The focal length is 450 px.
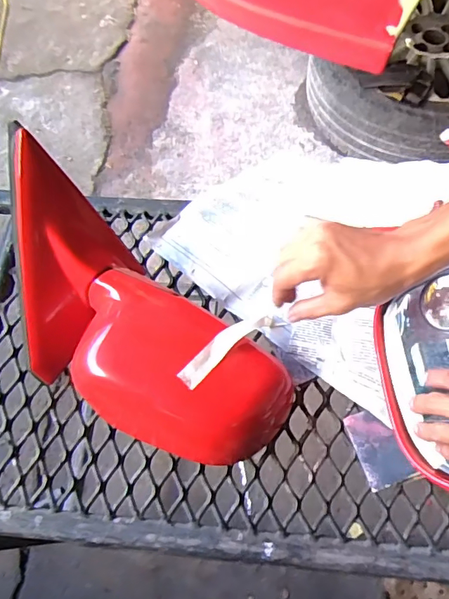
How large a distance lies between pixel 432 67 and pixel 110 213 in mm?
949

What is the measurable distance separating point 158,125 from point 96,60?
0.38 m

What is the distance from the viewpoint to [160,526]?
0.43 m

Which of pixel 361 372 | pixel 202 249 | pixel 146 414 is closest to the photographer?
pixel 146 414

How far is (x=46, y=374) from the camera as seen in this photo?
47.9cm

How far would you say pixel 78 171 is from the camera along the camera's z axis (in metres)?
1.27

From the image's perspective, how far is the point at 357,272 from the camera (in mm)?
337

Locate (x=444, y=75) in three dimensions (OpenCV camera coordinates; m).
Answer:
(0.540, -0.549, 1.094)

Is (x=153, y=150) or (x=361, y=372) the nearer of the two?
(x=361, y=372)

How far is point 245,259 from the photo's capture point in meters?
0.53

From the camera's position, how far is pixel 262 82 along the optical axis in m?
1.41

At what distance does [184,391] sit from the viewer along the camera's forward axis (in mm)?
389

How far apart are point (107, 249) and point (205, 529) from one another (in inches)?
11.43

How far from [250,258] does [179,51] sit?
1.27m

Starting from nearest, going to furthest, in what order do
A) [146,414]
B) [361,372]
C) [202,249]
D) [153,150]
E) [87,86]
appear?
1. [146,414]
2. [361,372]
3. [202,249]
4. [153,150]
5. [87,86]

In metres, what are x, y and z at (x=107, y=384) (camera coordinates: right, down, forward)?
(-0.103, 0.074, 0.400)

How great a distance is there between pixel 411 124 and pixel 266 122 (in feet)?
1.45

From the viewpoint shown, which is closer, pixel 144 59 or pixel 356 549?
pixel 356 549

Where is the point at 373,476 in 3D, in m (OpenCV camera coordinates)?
(0.140, 0.165, 0.425)

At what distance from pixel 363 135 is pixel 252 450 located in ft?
3.11

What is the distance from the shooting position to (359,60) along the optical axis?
0.70m

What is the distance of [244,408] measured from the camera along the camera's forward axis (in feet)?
1.33

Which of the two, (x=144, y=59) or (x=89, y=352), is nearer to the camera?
(x=89, y=352)
